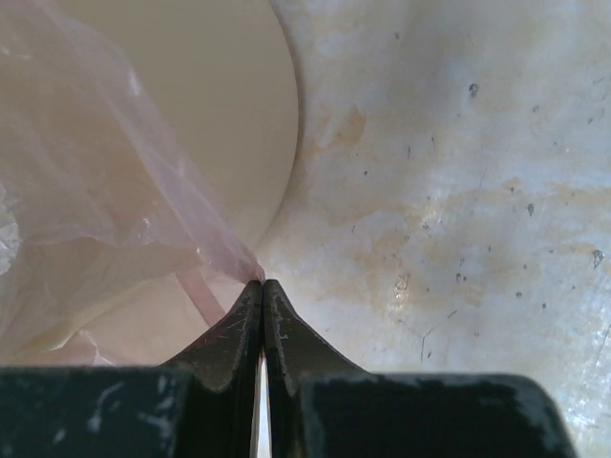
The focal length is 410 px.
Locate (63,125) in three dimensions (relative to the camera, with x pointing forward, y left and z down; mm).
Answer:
(219, 135, -58)

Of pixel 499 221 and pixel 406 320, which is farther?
pixel 406 320

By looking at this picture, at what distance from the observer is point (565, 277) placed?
0.577ft

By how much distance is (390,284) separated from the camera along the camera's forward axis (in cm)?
20.9

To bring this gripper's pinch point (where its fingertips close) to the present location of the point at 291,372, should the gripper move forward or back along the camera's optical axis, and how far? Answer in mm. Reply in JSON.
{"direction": "back", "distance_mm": 76}

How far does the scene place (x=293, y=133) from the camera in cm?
22.5

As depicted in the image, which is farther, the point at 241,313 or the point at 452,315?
the point at 452,315

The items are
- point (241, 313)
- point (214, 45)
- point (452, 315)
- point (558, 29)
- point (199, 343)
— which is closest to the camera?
point (199, 343)

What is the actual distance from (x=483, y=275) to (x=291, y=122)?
122 millimetres

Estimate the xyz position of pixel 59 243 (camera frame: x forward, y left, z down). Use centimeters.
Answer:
(21.8, 13.6, 0.8)

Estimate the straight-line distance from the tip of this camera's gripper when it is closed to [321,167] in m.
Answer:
0.093

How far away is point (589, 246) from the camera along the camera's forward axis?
17.1 centimetres

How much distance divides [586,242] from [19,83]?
0.937 ft

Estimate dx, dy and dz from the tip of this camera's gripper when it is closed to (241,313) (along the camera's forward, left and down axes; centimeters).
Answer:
(-4.0, 0.2, 0.1)

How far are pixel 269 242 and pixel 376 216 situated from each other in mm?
65

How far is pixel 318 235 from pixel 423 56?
3.94 inches

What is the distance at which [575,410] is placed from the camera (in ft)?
0.585

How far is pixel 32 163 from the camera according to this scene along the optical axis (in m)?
0.217

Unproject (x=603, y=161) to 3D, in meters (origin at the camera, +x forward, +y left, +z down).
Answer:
(0.167, -0.115, -0.026)

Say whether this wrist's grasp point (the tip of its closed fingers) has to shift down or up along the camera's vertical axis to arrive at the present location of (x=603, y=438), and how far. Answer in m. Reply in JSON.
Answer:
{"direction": "down", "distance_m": 0.064}

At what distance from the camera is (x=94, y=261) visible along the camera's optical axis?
0.727 ft

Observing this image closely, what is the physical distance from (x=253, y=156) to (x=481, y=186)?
11.7 cm

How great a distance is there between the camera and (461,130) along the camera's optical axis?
189 millimetres

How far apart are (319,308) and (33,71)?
0.669ft

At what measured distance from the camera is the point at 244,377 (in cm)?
6.9

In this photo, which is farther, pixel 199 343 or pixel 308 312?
pixel 308 312

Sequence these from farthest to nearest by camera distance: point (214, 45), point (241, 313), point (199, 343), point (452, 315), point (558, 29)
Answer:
point (214, 45), point (452, 315), point (558, 29), point (241, 313), point (199, 343)
